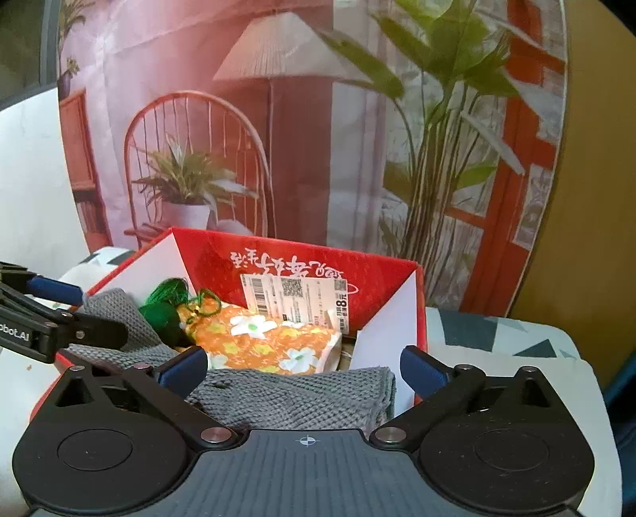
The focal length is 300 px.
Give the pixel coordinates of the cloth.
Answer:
[294,392]

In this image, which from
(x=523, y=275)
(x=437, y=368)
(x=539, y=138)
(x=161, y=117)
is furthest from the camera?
(x=161, y=117)

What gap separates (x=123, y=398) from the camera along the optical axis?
71mm

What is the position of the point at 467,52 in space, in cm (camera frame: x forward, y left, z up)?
(29.6, -24.4, 33.7)

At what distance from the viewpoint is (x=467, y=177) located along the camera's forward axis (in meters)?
0.41

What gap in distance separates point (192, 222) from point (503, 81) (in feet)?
2.23

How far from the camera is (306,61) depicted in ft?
1.26

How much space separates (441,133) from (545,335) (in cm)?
37.0

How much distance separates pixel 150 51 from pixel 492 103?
2.157ft

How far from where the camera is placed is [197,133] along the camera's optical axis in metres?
0.51

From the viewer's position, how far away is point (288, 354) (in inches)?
10.86

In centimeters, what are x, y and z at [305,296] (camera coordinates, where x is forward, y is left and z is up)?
(34.1, -0.1, -2.0)

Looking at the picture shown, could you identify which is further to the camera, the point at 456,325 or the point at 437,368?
the point at 456,325

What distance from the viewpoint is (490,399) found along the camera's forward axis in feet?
0.23

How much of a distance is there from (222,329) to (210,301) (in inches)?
2.51

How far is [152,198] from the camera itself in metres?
0.64

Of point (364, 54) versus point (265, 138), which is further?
point (265, 138)

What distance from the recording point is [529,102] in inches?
11.71
